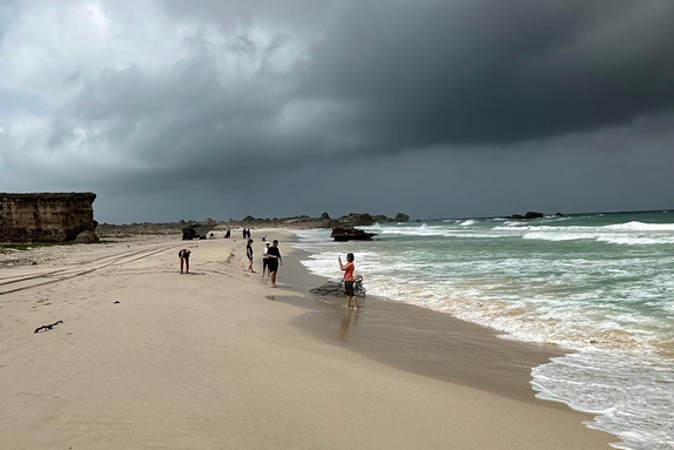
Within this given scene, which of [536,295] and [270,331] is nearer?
[270,331]

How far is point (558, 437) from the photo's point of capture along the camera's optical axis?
4.29 metres

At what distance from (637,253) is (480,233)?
36.1 meters

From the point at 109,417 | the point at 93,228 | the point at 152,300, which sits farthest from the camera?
the point at 93,228

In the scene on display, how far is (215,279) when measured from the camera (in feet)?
51.4

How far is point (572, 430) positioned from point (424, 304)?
7887mm

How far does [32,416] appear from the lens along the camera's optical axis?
3783 millimetres

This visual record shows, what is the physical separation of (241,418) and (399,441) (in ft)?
4.71

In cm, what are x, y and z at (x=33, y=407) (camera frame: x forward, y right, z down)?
(398, -283, 170)

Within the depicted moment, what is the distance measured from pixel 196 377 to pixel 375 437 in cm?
235

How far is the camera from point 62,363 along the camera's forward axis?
17.4 feet

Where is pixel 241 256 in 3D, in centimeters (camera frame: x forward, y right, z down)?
(2821, -599, 202)

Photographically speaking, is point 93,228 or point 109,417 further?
point 93,228

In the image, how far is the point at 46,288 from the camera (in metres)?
11.6

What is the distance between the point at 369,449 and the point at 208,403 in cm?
171

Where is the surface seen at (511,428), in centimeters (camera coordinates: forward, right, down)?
(441, 163, 193)

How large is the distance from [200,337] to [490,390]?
4346mm

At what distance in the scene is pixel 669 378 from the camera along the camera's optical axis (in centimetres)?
619

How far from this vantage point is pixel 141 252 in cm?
2783

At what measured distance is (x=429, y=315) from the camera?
10944 mm

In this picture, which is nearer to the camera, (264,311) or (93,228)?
(264,311)

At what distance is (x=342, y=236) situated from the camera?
47958 mm

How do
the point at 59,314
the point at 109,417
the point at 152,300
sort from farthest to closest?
1. the point at 152,300
2. the point at 59,314
3. the point at 109,417
